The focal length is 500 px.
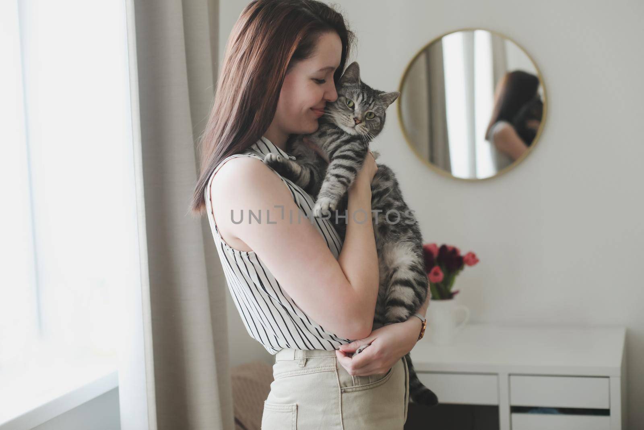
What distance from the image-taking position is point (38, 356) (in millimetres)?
1513

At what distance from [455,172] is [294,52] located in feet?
5.27

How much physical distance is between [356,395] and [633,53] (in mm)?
2136

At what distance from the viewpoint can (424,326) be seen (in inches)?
44.3

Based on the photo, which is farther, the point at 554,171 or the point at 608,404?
the point at 554,171

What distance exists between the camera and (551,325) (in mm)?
2416

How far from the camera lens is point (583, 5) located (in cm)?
229

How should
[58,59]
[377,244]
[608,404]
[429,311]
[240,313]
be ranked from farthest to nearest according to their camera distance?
[429,311] → [608,404] → [58,59] → [377,244] → [240,313]

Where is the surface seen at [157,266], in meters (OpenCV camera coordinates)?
(-0.52, 0.16, 1.60)

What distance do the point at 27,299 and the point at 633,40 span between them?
2.60 meters

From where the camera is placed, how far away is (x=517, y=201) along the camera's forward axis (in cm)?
242

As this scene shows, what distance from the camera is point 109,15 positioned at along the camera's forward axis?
1.49 m

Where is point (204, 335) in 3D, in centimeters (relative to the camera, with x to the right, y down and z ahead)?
(-37, 38, 160)

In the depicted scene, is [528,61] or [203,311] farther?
[528,61]

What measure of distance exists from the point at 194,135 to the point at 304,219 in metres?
0.95

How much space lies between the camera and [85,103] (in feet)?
5.20

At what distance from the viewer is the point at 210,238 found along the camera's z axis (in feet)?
5.76

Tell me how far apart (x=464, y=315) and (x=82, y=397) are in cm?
162

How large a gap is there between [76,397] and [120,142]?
0.73 metres

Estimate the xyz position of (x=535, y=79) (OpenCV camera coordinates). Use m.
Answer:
(0.99, -0.63, 2.33)

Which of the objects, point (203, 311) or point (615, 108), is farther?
point (615, 108)

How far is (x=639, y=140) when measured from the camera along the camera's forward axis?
2.27 metres

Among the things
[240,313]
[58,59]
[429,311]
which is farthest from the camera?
[429,311]
